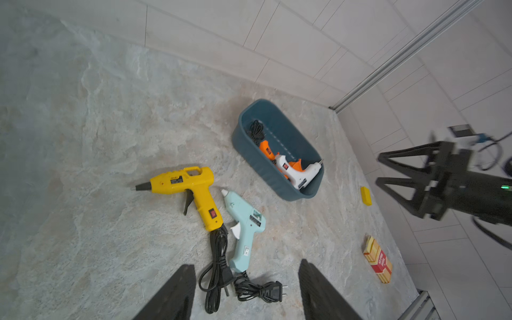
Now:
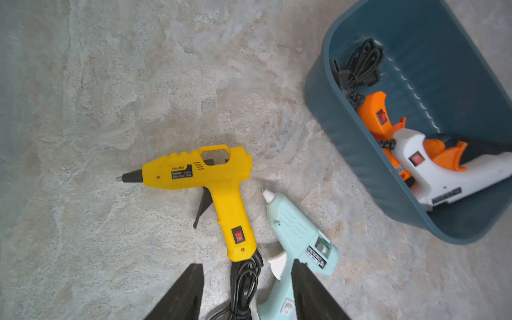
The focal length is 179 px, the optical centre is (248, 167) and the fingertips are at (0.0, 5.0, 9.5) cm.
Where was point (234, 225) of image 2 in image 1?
[209, 208]
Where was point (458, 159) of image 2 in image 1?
[300, 166]
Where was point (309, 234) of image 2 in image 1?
[249, 208]
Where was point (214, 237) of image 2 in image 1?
[195, 223]
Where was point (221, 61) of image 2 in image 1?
[186, 126]
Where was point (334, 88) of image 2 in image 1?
[247, 137]
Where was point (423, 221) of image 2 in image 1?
[299, 196]
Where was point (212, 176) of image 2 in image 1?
[193, 181]
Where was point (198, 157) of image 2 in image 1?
[184, 172]
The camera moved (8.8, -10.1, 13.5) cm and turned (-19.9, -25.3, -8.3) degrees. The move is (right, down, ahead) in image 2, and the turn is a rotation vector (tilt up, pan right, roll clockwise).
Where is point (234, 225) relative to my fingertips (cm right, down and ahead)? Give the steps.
Match in image 1: (209, 208)
Lens distortion: small
Corrected for the turn = (209, 208) rotated by (19.9, 25.3, 8.3) degrees = (289, 144)
Disparity in y = 144 - 225 = -81 px
Pixels from centre = 144 - 167 = -23 px
Depth = (focal length · move down - pixels from centre · move ahead) / disparity = (179 · (-10.1) - (-23) · 13.5) / (-81) = (-1807.9 - (-310.5)) / (-81) = -1497.4 / (-81) = 18.5 cm
Right of the camera ≈ -1.5 cm
Down from the camera ≈ 5.6 cm
Offset = (right, down, depth) - fingertips = (-1.5, 5.6, 18.5) - (0.0, 5.0, 9.5) = (-1.5, 0.6, 9.0) cm
Between the fingers? no
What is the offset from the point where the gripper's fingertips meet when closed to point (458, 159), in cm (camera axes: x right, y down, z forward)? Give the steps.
Match in image 1: (300, 166)
Lens distortion: small
Corrected for the turn = (300, 166) rotated by (19.9, 25.3, 8.3) degrees = (420, 108)
Disparity in y = 108 - 159 = -51 px
Pixels from centre = 108 - 167 = -59 px
Depth = (focal length · move down - pixels from centre · move ahead) / disparity = (179 · (-10.1) - (-59) · 13.5) / (-51) = (-1807.9 - (-796.5)) / (-51) = -1011.4 / (-51) = 19.8 cm
Right of the camera = (x - centre x) · depth / focal length = (458 - 248) · 19.8 / 179 = 23.2 cm
Down from the camera = (y - centre y) · depth / focal length = (159 - 167) · 19.8 / 179 = -0.9 cm
Offset = (right, down, depth) - fingertips = (23.2, -0.9, 19.8) - (0.0, 5.0, 9.5) = (23.2, -5.9, 10.3) cm
Between the fingers? no
